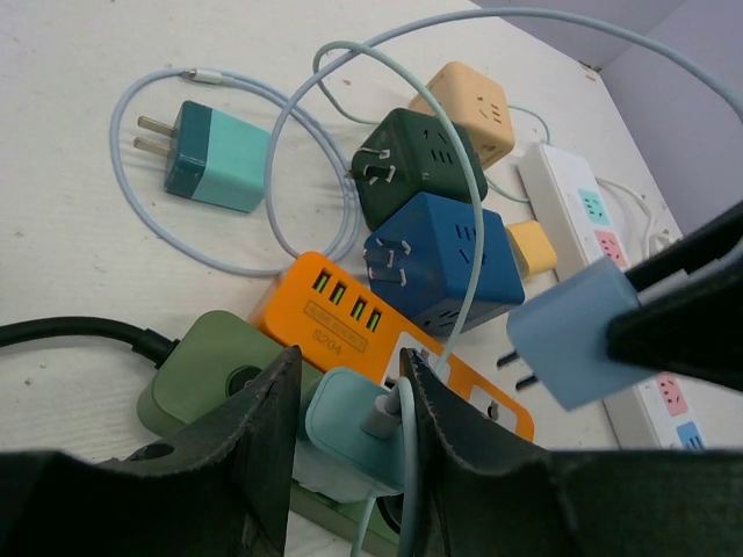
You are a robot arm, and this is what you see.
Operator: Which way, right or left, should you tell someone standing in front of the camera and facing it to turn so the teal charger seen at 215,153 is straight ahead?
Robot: right
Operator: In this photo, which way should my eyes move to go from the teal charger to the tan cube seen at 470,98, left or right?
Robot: right
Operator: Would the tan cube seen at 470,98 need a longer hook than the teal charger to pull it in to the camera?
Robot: yes
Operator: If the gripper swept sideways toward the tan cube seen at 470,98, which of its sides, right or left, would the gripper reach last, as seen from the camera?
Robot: right
